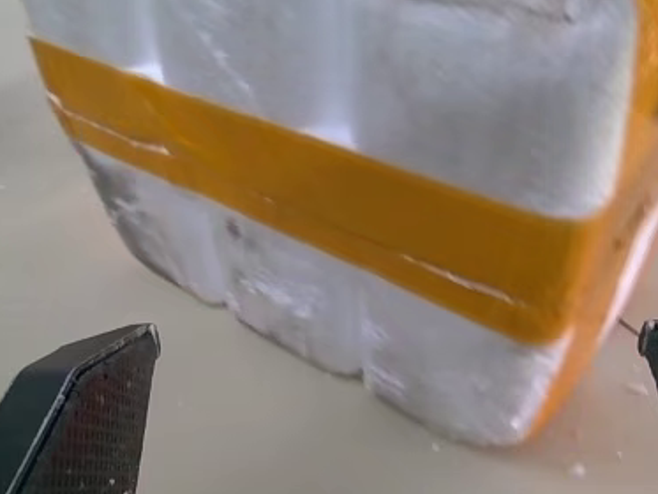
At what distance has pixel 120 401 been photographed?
0.085 m

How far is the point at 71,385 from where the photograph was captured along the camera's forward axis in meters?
0.073

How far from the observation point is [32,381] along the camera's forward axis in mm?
75

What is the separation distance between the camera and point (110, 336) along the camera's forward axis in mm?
91

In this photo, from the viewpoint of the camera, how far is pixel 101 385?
79 millimetres
